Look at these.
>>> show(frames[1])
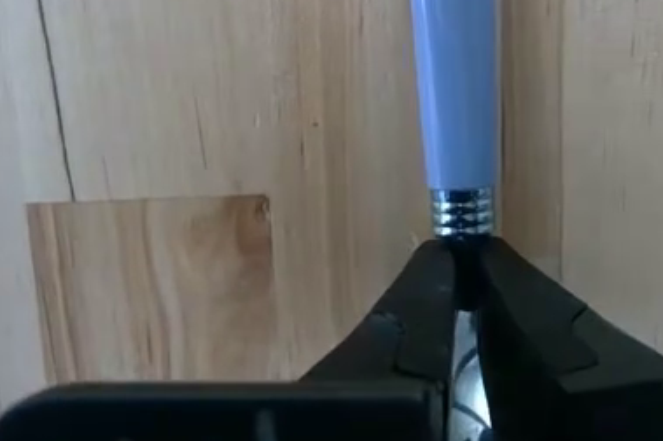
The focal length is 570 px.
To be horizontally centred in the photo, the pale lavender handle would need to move left.
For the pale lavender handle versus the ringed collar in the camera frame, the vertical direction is up.
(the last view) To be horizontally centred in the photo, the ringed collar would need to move left.
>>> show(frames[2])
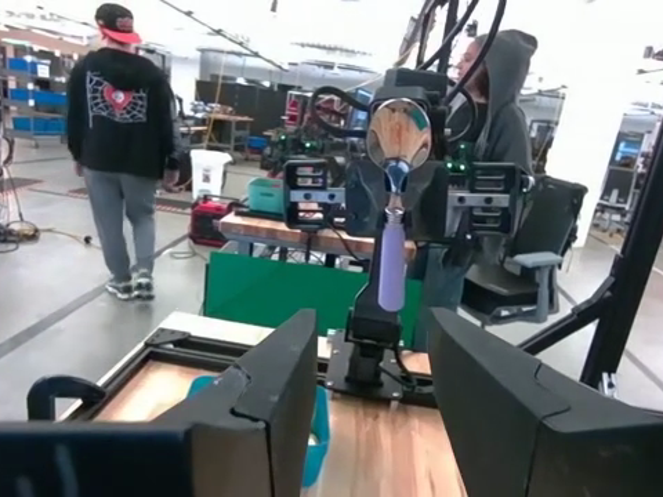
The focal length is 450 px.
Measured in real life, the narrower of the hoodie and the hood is the hood.
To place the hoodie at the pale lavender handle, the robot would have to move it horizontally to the right in the image.
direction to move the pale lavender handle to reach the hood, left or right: left
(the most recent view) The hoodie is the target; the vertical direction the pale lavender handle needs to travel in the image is up.
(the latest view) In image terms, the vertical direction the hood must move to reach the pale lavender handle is down.
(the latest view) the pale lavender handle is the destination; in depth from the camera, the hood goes closer
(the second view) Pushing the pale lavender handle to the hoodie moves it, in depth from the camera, farther
